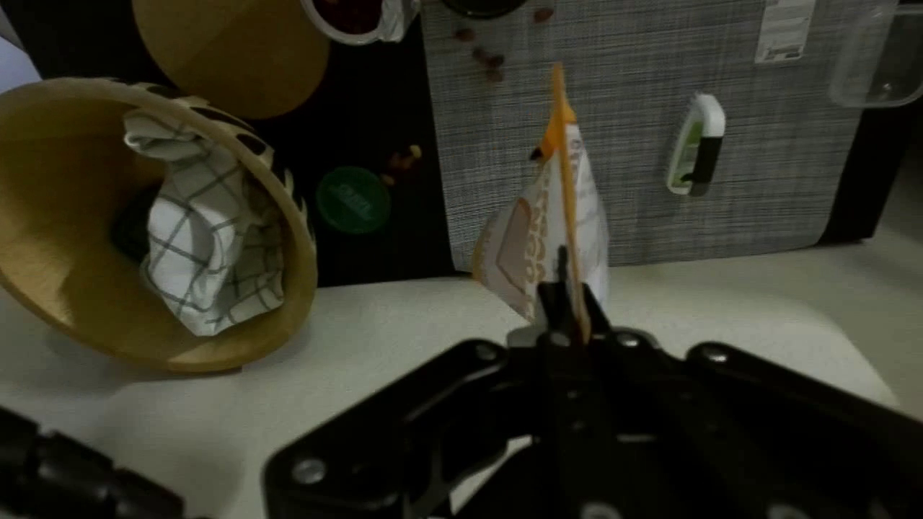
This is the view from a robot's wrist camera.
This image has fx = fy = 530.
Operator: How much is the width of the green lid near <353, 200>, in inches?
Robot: Looks like 3 inches.
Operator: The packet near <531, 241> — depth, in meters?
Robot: 0.18 meters, roughly.
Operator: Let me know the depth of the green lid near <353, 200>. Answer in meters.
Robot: I'd estimate 0.62 meters.
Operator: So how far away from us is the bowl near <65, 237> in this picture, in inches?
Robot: 21 inches or so.
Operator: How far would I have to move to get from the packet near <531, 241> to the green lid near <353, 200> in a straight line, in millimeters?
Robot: Just about 466 millimeters.
